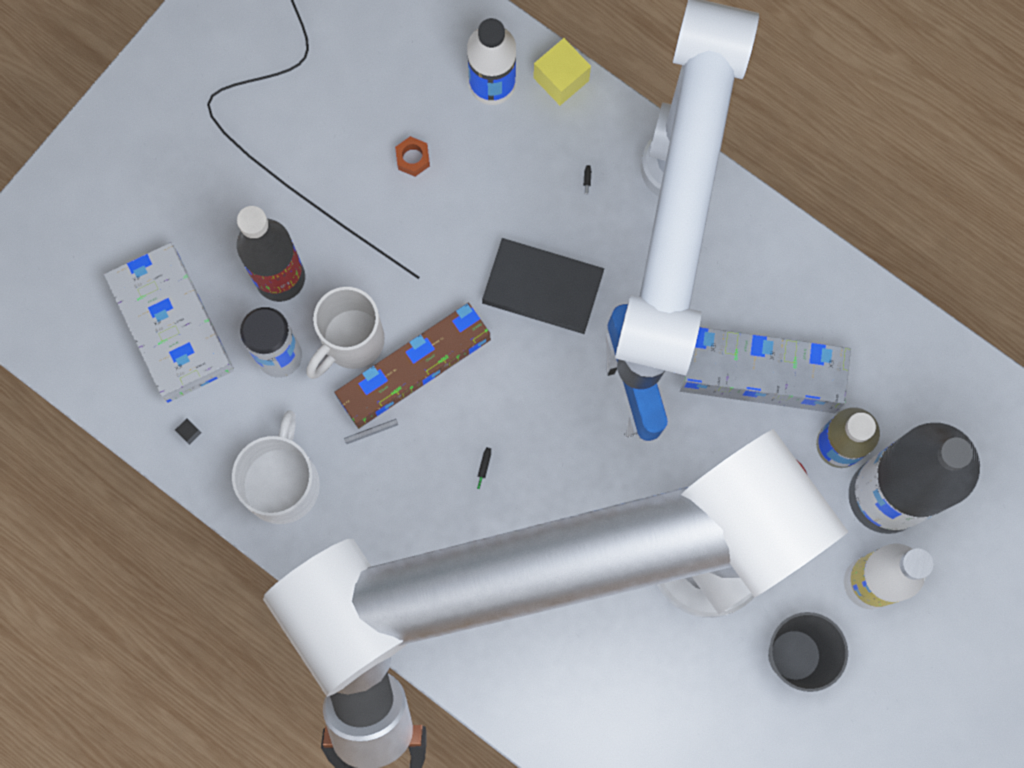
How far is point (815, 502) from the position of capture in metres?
1.427

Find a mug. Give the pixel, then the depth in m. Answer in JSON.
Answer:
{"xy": [346, 328], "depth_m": 1.996}

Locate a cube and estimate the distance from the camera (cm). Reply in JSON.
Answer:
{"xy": [188, 431], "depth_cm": 195.5}

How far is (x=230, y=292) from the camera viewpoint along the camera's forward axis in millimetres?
2008

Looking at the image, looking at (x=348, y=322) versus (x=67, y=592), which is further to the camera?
(x=67, y=592)

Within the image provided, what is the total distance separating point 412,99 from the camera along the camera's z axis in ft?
6.746

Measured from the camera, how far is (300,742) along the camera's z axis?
8.537 feet

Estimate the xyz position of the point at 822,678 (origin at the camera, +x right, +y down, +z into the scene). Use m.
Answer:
(0.338, 0.321, 1.869)

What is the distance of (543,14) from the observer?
283.7 cm

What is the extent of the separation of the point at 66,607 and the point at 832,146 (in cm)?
142.1

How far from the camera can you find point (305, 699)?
2.615m

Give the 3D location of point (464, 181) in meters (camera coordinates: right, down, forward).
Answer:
(-0.056, -0.240, 2.036)

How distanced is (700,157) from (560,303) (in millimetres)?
433

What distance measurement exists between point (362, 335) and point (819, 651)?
2.078 ft

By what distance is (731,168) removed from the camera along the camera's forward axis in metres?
2.041

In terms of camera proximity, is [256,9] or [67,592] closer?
[256,9]

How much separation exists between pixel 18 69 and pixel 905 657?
1.740m

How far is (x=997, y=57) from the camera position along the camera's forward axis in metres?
2.826

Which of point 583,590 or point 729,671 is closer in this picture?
point 583,590
